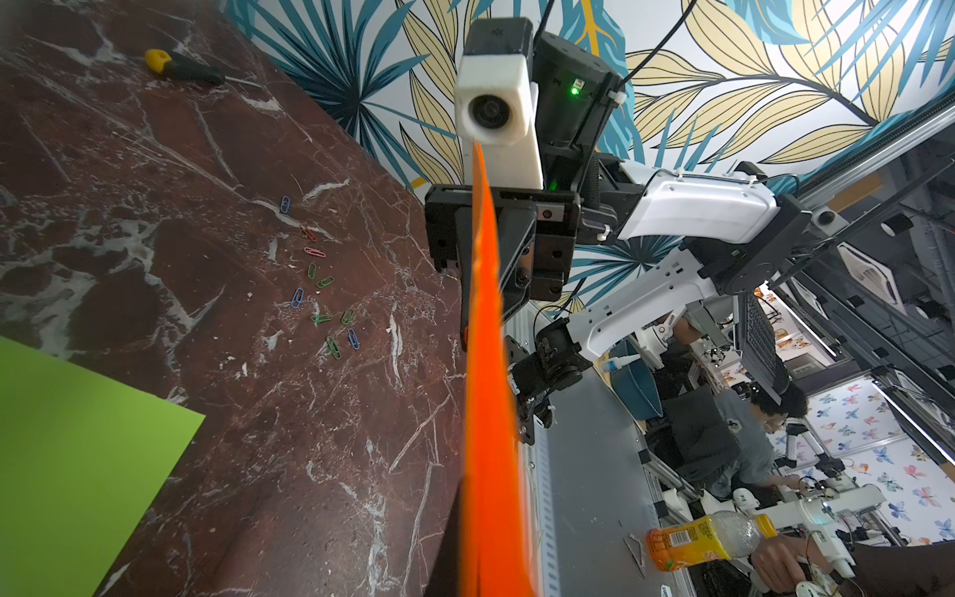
Prompt: Is the lime green document near (94, 442) positioned less than 0.2 m from the arm's fingertips?
A. Yes
B. No
Response: B. No

